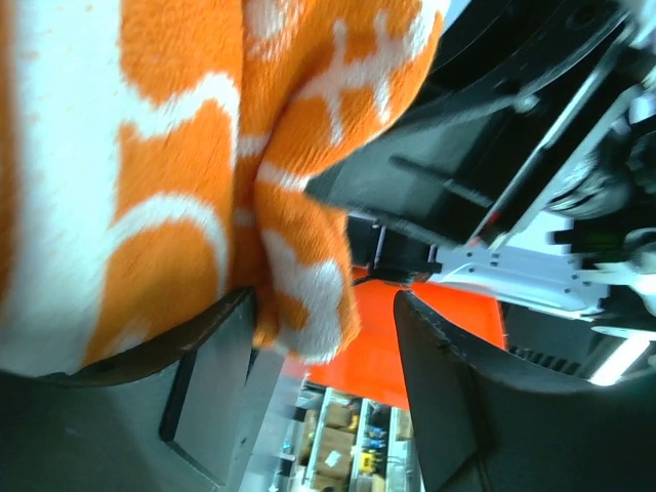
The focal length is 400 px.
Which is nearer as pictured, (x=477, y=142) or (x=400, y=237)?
(x=477, y=142)

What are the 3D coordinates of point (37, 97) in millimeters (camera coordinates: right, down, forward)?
(-49, -25, 66)

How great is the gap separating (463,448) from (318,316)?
67mm

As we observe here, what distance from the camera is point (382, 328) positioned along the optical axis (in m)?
0.67

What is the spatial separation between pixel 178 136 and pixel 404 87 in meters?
0.06

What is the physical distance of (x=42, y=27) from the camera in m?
0.06

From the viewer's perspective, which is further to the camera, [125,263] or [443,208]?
[443,208]

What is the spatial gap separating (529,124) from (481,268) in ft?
1.12

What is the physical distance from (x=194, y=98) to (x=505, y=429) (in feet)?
0.30

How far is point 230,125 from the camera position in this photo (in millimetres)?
110

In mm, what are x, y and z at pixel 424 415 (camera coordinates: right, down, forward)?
(26, 45, 109)

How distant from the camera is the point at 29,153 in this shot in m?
0.07

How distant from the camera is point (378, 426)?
370.9 centimetres

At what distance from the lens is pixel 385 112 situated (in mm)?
113

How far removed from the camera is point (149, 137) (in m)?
0.09

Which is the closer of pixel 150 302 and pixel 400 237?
pixel 150 302

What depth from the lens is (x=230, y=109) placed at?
0.11m

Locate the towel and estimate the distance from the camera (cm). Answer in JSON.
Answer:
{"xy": [154, 154], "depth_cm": 8.9}
